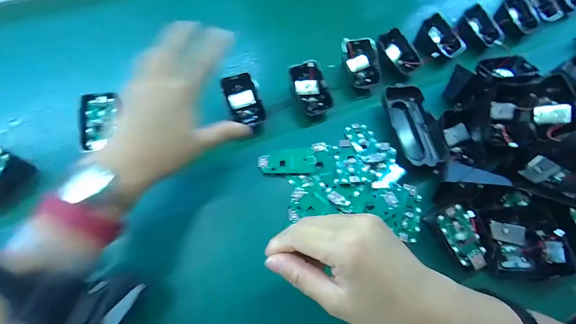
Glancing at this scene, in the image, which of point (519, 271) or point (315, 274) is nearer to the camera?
point (315, 274)

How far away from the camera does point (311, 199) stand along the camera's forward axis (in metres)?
0.295

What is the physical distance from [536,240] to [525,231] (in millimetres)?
13

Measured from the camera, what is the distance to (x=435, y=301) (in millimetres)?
179

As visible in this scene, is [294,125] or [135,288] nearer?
[135,288]

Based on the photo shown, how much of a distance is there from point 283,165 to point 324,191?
0.184 ft

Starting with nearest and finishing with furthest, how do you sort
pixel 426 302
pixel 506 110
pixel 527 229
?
1. pixel 426 302
2. pixel 527 229
3. pixel 506 110

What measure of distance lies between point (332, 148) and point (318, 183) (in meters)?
0.049

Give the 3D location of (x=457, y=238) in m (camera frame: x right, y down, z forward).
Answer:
(0.169, 0.076, 0.275)

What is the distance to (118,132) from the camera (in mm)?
229

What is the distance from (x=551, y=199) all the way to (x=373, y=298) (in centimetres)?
26.3

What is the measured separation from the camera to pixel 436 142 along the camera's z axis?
32.7 centimetres

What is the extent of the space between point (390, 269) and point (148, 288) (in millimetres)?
251

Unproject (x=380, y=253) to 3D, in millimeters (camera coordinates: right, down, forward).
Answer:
(58, 57, 172)

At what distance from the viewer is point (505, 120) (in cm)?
32.3

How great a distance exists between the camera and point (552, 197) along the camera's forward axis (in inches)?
11.52

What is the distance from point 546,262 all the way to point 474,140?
0.139 m

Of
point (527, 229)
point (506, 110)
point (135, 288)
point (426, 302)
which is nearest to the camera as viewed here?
point (426, 302)

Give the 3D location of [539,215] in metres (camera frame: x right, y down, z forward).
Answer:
(0.265, 0.057, 0.290)

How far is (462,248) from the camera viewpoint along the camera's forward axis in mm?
276

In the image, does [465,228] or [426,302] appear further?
[465,228]

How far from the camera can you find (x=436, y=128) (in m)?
0.330

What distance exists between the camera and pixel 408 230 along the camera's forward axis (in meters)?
0.300
